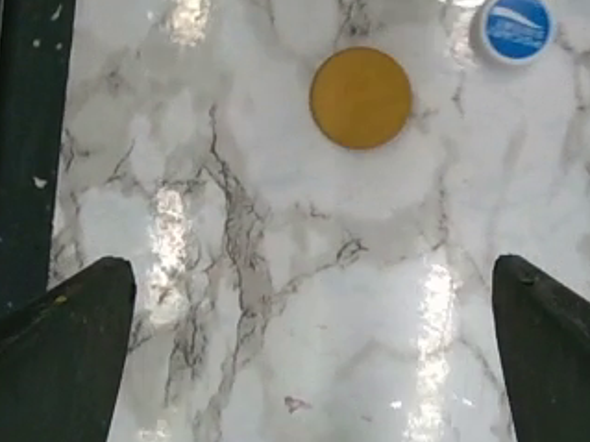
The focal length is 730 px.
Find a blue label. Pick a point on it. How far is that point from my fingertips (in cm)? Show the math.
Where the fingertips would meet: at (309, 275), depth ≈ 14.9 cm
Blue label: at (516, 26), depth ≈ 27.2 cm
Ahead = object depth - fingertip depth = 27.2 - 14.9 = 12.3 cm
Right of the fingertips ≈ 7.2 cm
Down from the fingertips ≈ -7.7 cm
Distance = √(ahead² + right² + down²) = √(12.3² + 7.2² + (-7.7)²) = 16.2 cm
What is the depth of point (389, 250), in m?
0.296
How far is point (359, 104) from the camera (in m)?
0.285
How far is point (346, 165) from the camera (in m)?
0.293
